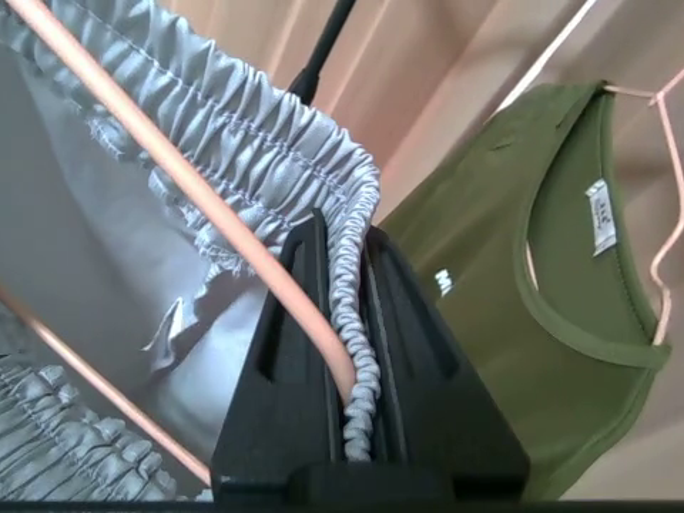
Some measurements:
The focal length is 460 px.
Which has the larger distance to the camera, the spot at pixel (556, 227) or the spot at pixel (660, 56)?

spot at pixel (660, 56)

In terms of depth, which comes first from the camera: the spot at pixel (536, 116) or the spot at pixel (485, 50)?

spot at pixel (536, 116)

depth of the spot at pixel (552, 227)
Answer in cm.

35.7

